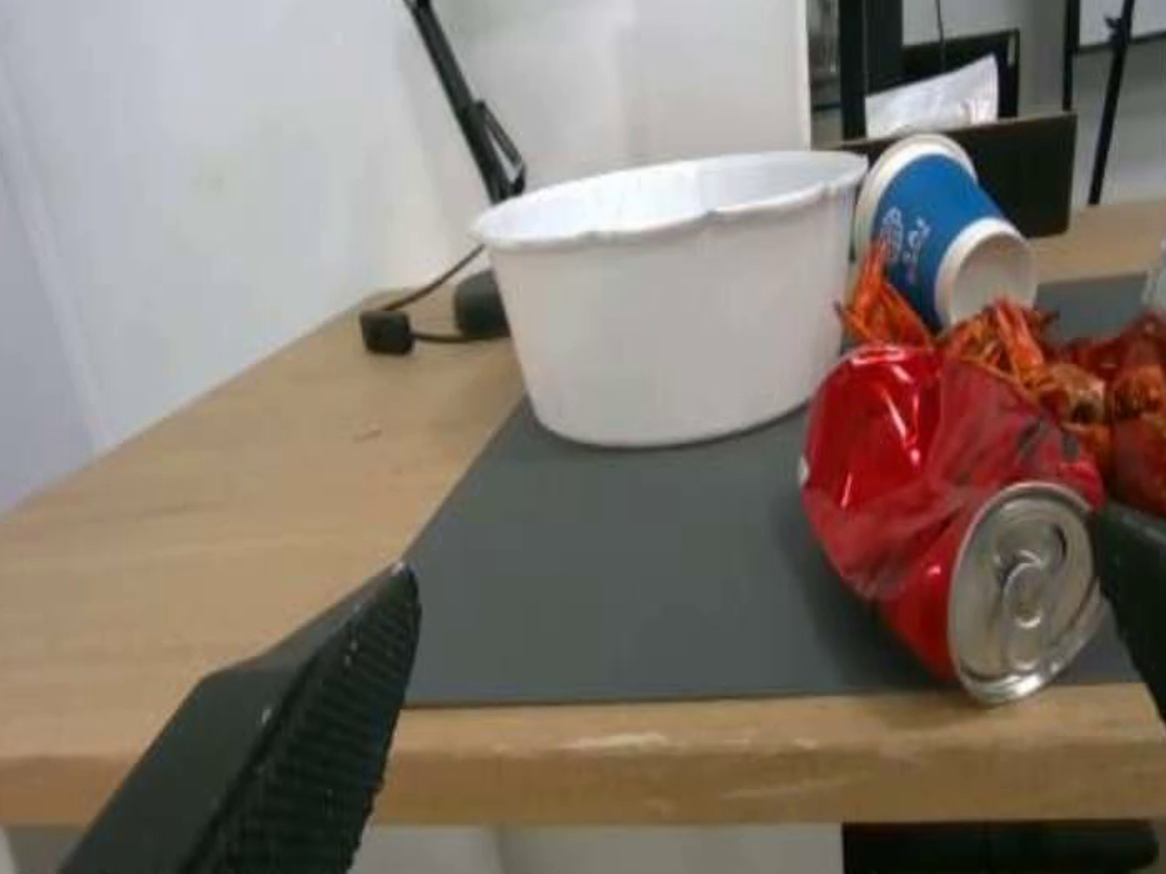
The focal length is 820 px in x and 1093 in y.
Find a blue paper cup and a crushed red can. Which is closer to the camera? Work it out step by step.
Blue paper cup: at (955, 256), depth ≈ 45.6 cm
Crushed red can: at (994, 544), depth ≈ 22.1 cm
Depths: 22.1 < 45.6
Closer: crushed red can
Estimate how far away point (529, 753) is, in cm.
24.8
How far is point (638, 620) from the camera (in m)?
0.296
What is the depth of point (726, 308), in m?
0.389
